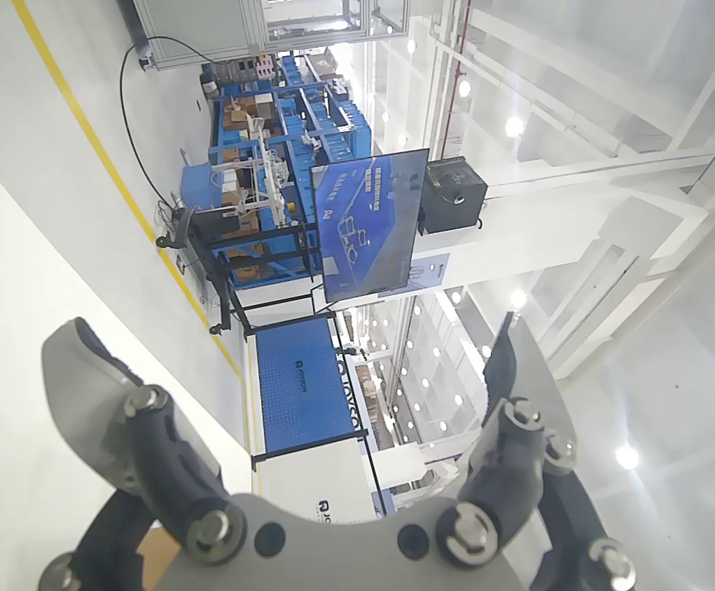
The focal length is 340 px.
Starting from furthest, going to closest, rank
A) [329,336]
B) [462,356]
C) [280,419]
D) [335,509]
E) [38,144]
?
1. [462,356]
2. [329,336]
3. [280,419]
4. [335,509]
5. [38,144]

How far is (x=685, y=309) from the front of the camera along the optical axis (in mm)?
4061

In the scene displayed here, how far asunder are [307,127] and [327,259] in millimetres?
2415

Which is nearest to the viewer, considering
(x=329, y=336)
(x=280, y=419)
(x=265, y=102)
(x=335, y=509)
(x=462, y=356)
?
(x=335, y=509)

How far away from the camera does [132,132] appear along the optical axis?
2.010m

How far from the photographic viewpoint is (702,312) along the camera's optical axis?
12.843ft

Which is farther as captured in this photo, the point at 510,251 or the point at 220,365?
the point at 510,251

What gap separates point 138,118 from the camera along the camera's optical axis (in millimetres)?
2162

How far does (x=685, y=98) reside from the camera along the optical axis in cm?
338.0

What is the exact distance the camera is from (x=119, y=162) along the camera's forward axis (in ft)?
5.910

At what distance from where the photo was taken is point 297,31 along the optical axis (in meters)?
3.031

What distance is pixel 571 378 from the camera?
5359 mm

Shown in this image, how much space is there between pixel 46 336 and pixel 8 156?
1.241m

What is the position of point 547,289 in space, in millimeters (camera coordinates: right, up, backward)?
(2764, 91, -4918)

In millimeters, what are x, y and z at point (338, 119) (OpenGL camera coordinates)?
(-253, 2354, -4502)

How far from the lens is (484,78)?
182.43 inches

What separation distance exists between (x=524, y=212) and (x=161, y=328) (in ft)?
12.557

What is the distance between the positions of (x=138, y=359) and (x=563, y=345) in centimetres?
559.9

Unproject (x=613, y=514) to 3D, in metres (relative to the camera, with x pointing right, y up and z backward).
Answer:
(3.651, -3.105, -4.547)

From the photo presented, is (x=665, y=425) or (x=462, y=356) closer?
(x=665, y=425)

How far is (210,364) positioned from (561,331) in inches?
185.63

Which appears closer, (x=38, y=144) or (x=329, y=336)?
(x=38, y=144)

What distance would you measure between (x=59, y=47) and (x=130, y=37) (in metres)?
1.184
